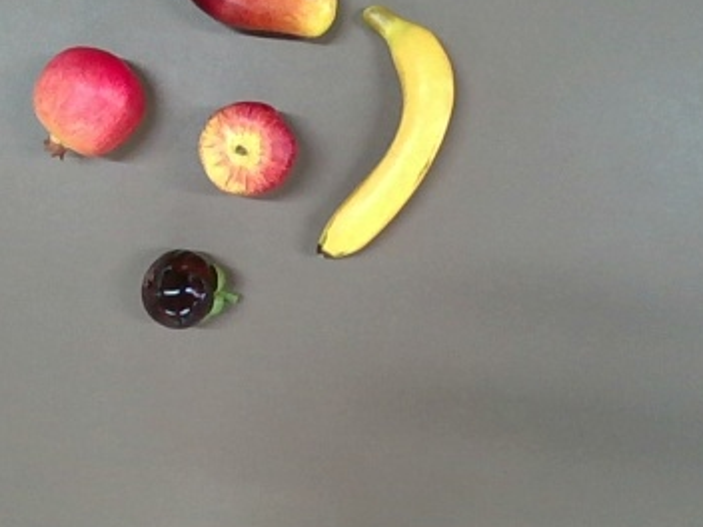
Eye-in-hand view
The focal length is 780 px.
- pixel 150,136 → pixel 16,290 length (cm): 17
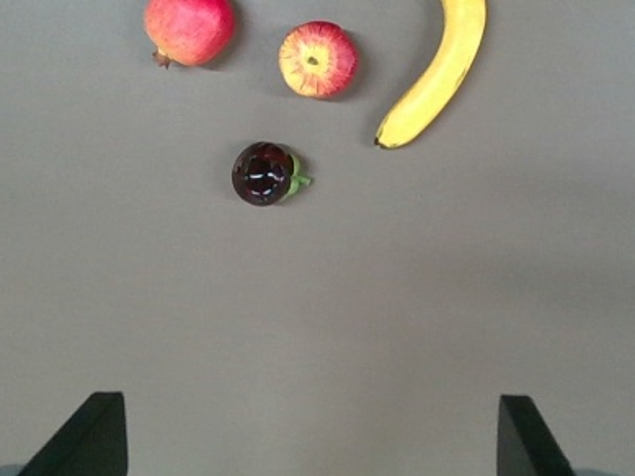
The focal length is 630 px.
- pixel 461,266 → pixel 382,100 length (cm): 19
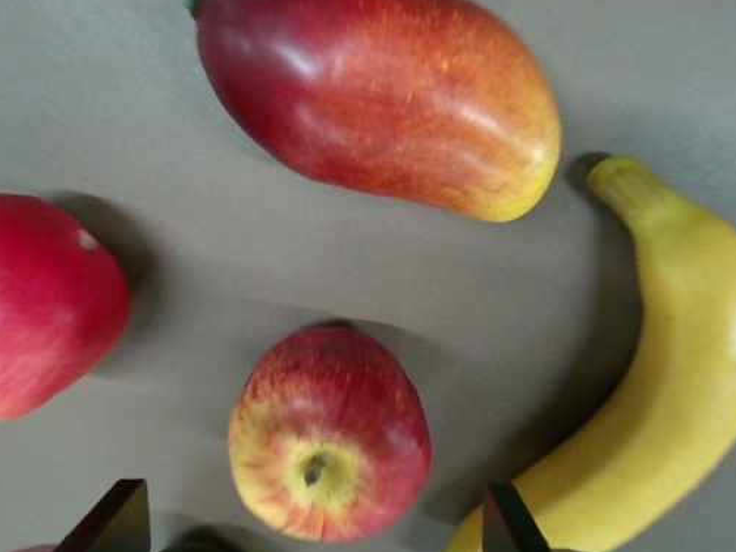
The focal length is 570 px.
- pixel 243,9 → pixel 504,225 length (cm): 12
